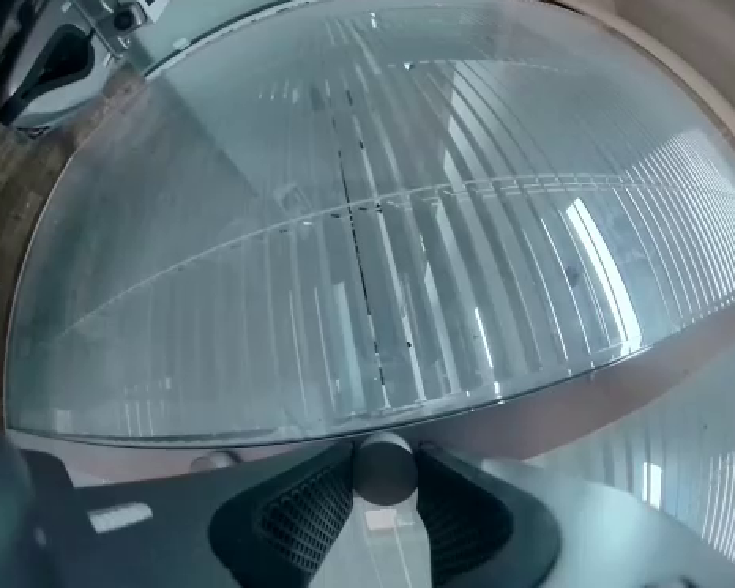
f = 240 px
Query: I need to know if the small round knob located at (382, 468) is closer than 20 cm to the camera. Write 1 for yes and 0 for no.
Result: 1
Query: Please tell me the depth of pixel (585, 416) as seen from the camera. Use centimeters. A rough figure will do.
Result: 8 cm.
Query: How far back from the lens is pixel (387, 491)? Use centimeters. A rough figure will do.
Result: 9 cm.
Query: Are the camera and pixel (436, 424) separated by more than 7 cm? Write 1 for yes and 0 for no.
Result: 1
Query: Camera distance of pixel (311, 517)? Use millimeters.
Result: 63 mm.
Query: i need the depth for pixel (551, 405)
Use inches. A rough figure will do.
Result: 3 in.
